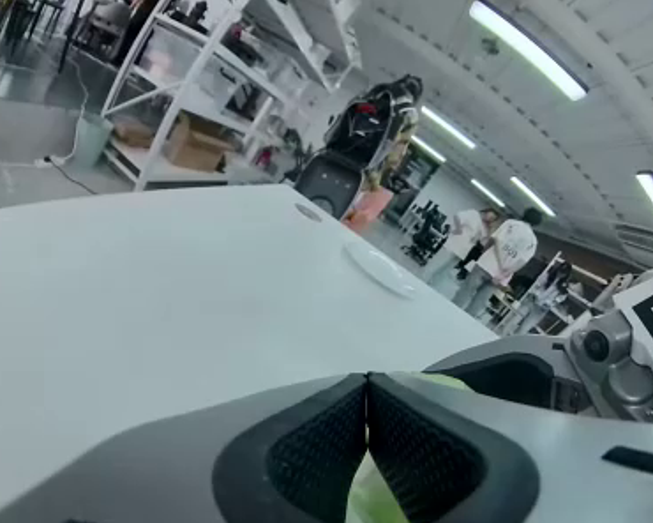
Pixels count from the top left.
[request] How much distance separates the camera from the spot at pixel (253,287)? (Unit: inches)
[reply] About 8.9 inches from the camera.
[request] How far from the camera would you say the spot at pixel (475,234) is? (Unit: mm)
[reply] About 3030 millimetres.
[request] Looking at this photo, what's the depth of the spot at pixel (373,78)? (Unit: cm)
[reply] Close to 454.7 centimetres.
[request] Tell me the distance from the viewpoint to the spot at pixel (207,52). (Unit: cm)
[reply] Maybe 113.6 centimetres.
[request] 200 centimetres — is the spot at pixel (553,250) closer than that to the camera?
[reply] no
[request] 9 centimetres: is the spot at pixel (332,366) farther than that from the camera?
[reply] yes
